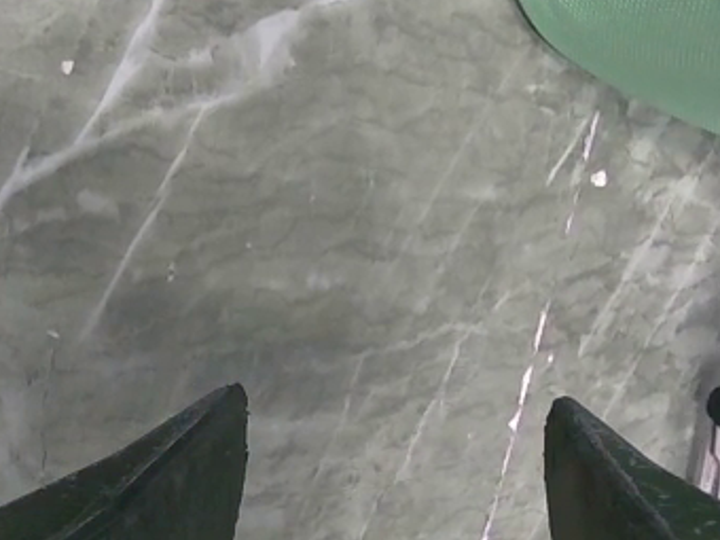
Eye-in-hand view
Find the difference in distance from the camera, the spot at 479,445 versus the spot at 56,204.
Approx. 8.0 centimetres.

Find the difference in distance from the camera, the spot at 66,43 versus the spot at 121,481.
Approx. 7.9 centimetres.

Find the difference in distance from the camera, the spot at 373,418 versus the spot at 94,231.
Approx. 5.0 centimetres.

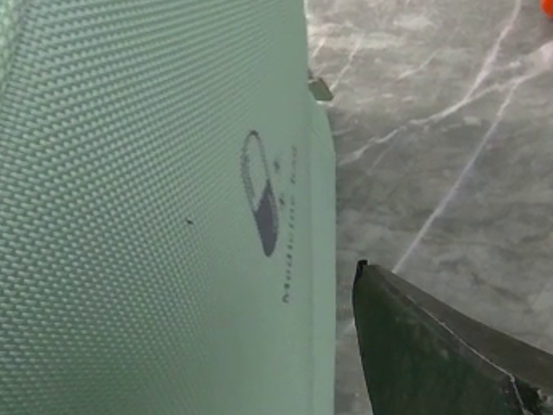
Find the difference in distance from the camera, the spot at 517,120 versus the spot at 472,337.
Approx. 26.3 centimetres.

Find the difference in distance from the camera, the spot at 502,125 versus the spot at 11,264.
Approx. 29.3 centimetres.

